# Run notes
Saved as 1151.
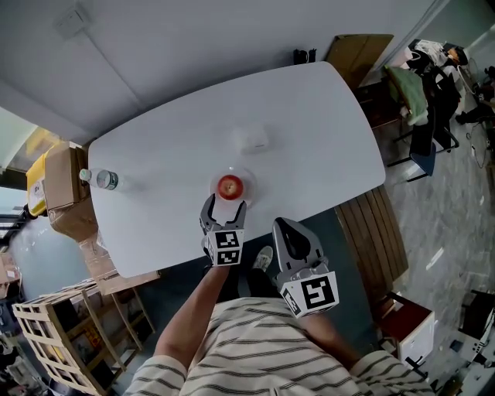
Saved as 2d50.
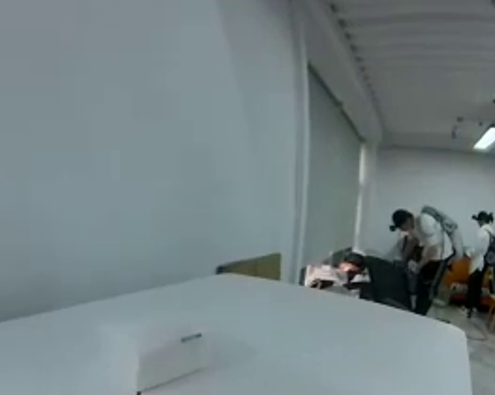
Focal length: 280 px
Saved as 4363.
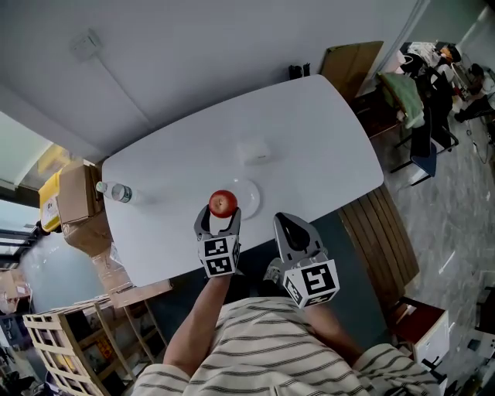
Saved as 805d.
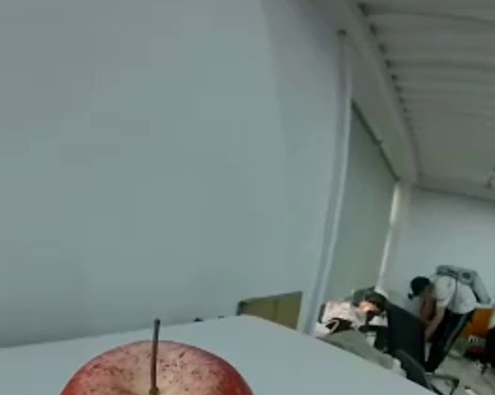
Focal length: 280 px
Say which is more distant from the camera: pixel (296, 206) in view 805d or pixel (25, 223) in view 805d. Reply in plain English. Looks like pixel (296, 206) in view 805d.
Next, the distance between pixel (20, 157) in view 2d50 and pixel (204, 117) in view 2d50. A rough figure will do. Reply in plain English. They're about 66 centimetres apart.
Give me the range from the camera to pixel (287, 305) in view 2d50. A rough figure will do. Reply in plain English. I'd say 55 centimetres.
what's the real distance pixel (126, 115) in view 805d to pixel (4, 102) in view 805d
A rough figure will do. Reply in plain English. I get 29 centimetres.
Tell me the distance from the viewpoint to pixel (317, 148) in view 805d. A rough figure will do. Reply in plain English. About 164 centimetres.
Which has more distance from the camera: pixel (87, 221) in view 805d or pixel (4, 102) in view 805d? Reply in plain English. Pixel (87, 221) in view 805d is farther.
